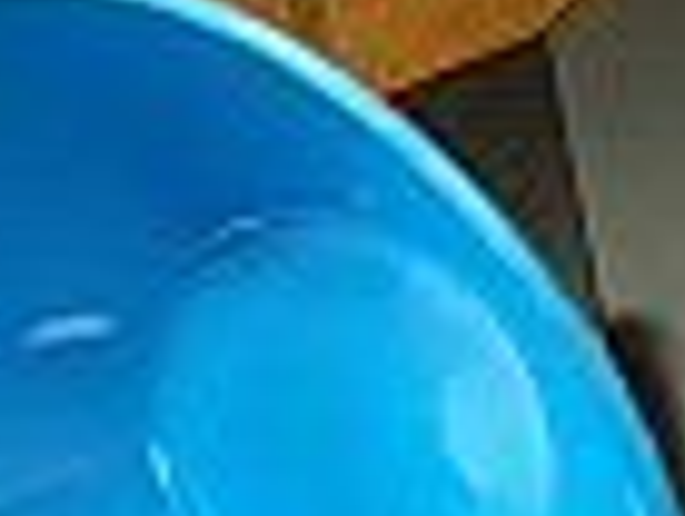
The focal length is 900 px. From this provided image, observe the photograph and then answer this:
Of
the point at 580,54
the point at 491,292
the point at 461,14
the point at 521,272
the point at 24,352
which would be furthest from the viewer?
the point at 461,14

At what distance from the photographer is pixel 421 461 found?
162mm

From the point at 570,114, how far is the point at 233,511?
0.333 metres

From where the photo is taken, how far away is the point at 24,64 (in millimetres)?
142

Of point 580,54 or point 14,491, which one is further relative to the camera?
point 580,54

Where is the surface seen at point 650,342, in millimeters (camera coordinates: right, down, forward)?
(147, 41, 412)

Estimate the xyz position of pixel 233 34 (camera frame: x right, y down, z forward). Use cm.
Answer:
(-1.3, -2.8, 11.8)

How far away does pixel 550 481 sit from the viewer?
0.479 ft

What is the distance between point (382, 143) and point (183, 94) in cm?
3.4

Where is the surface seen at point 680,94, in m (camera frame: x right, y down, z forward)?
(0.166, -0.082, 0.426)

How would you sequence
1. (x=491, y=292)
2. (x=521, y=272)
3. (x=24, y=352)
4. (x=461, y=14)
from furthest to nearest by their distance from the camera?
(x=461, y=14), (x=24, y=352), (x=491, y=292), (x=521, y=272)

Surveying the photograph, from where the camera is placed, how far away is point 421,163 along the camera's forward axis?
115mm

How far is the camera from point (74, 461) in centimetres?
18.7

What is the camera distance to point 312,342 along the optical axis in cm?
17.1

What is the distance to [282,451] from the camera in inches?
7.07

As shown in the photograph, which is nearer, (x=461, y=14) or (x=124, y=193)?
(x=124, y=193)

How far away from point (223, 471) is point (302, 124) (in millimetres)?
85

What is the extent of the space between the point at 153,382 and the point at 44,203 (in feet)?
0.142

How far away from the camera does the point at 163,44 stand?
130 millimetres

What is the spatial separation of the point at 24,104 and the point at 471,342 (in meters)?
0.079

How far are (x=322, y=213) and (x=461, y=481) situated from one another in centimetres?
5.4

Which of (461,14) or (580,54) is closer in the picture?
(580,54)

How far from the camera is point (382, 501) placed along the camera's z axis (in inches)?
6.62
